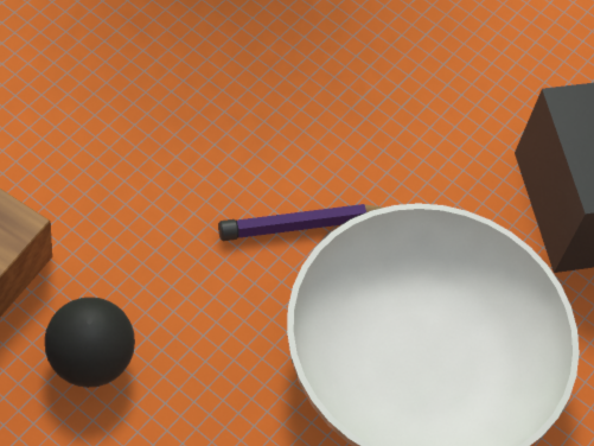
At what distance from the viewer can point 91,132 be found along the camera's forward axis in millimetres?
807

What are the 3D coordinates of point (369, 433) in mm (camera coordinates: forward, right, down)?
(727, 34, 100)

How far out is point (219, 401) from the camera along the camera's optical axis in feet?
2.42

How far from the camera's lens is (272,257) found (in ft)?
2.56

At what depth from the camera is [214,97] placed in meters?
0.83

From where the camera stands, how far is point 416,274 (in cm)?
77.6

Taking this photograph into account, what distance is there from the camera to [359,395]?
0.74m

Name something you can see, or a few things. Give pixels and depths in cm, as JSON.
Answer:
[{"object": "ball", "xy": [89, 342], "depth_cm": 70.2}, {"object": "bowl", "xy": [432, 338], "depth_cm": 76.4}]

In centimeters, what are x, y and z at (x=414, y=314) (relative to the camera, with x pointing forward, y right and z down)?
(76.9, 5.9, 4.6)

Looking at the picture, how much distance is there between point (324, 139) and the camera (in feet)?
2.69

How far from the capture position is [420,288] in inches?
30.54
